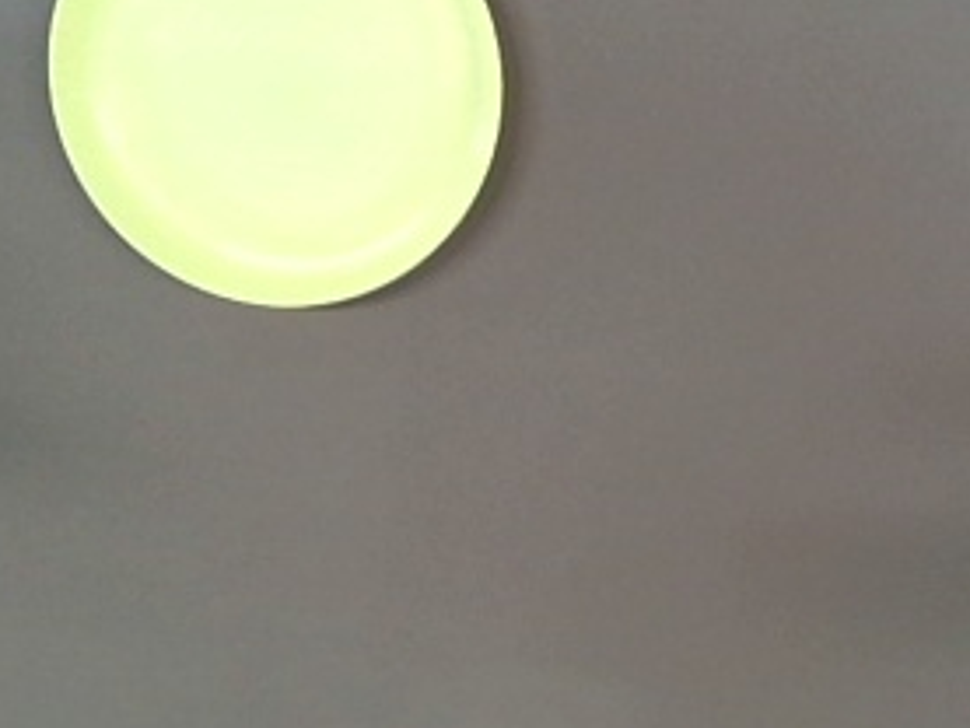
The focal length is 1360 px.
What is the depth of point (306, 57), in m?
0.56
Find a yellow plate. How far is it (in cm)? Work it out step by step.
Position in the image: (278, 71)
Opposite edges: (50, 77), (502, 77)
Span in the image = 502 - 50 = 452 px
Actual span ≈ 18.8 cm
Distance from the camera = focal length · actual span / span in the image = 1360 · 18.8 / 452 = 56.6 cm
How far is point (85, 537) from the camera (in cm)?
61.6
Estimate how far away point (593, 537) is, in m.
0.61
